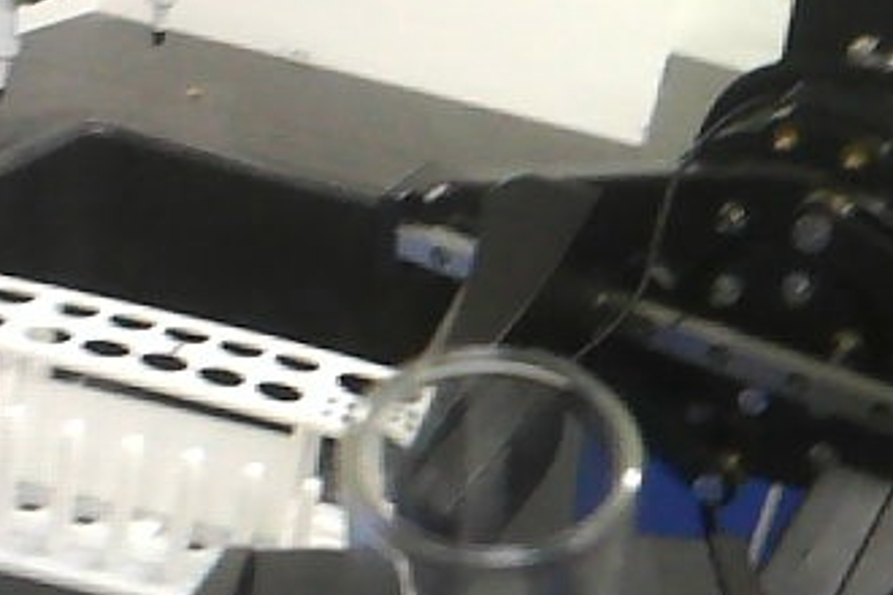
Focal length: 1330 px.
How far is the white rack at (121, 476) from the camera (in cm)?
63.0
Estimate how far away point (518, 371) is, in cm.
11.3
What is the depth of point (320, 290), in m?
1.238
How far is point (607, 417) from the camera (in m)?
0.104
